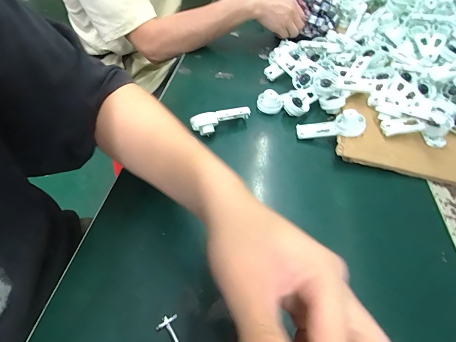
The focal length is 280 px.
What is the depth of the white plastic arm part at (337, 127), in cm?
41.3
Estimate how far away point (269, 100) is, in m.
0.447
